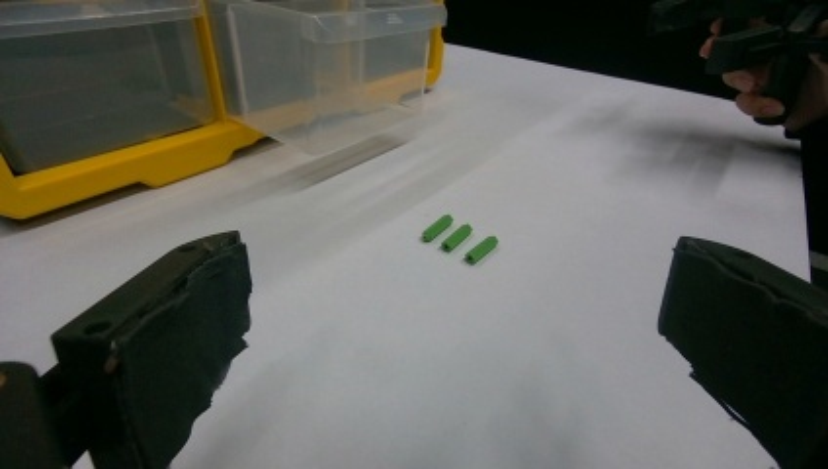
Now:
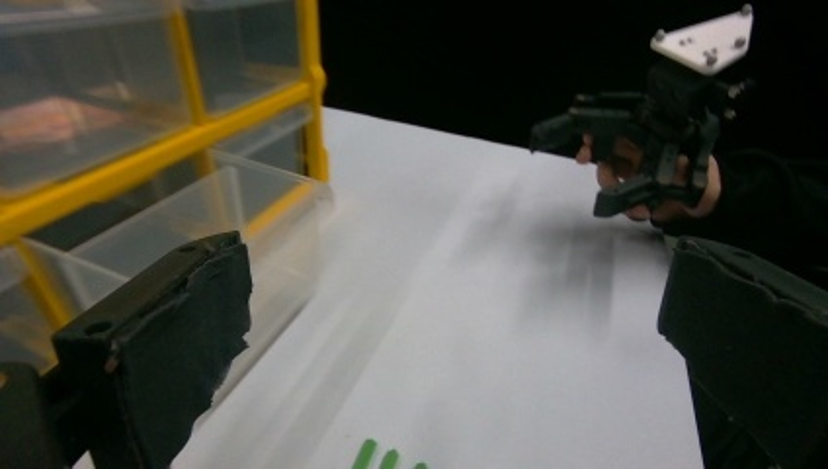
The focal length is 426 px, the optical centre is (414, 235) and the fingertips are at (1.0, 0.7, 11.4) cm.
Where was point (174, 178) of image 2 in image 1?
[315, 6]
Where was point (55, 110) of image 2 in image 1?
out of view
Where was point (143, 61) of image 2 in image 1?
out of view
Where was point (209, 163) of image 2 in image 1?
[345, 1]
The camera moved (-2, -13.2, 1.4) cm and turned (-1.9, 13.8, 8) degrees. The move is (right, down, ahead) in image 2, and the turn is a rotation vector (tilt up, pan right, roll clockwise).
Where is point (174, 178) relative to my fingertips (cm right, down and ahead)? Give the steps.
In image 1: (315, 6)
Lens distortion: small
Corrected for the turn = (315, 6) rotated by (1.9, -13.8, -8) degrees = (158, -12)
Disparity in y = -12 − 178 = -190 px
Pixels from centre = -12 − 235 = -247 px
Depth = (focal length × move down − pixels from centre × move ahead) ÷ disparity = (426 × (-13.2) − (-247) × 1.4) ÷ (-190) = (-5623.2 − (-345.8)) ÷ (-190) = -5277.4 ÷ (-190) = 27.8 cm
Right of the camera = (x − centre x) × depth ÷ focal length = (174 − 414) × 27.8 ÷ 426 = -15.7 cm
Down from the camera = (y − centre y) × depth ÷ focal length = (178 − 235) × 27.8 ÷ 426 = -3.7 cm
Offset = (right, down, depth) − fingertips = (-15.7, -3.7, 27.8) − (1.0, 0.7, 11.4) = (-16.7, -4.4, 16.4) cm
If I closed now, would that point be between the fingertips? no
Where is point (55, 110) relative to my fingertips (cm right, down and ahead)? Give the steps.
In image 1: out of view, so can't triangulate
Depth ≈ 19.9 cm
Right of the camera ≈ -17.0 cm
Down from the camera ≈ -5.9 cm
Offset = (right, down, depth) − fingertips = (-17.0, -5.9, 19.9) − (1.0, 0.7, 11.4) = (-18.0, -6.6, 8.5) cm
If I closed now, would that point be between the fingertips? no
